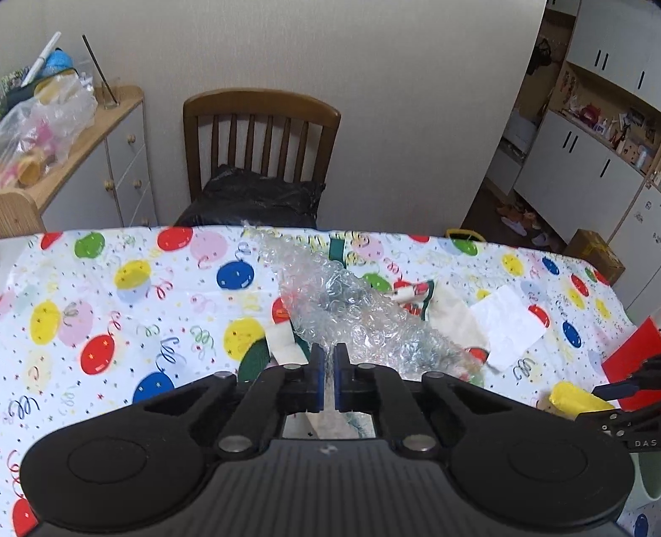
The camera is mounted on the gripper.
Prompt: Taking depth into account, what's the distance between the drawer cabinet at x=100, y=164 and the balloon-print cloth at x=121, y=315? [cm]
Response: approximately 44.9cm

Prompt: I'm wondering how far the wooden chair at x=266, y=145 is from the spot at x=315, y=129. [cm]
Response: approximately 15.9cm

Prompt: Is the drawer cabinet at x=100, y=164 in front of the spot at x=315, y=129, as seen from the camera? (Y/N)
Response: Y

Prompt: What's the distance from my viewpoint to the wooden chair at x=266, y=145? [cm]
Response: approximately 90.9cm

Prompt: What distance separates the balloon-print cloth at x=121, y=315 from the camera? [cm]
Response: approximately 24.7cm

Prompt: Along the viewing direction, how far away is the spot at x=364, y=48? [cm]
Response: approximately 76.9cm

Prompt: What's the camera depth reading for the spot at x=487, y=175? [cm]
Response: approximately 266.1cm

